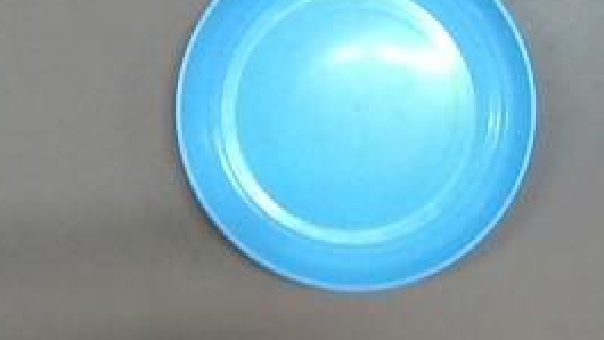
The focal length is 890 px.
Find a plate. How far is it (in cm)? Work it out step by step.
Pixel: (356, 92)
Endpoints: (176, 110), (534, 110)
Apparent size = 534 - 176 = 358 px
Physical size ≈ 19.6 cm
Depth = focal length * physical size / apparent size = 890 * 19.6 / 358 = 48.7 cm
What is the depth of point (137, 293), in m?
0.51
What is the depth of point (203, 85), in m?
0.49
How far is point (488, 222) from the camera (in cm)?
48.6
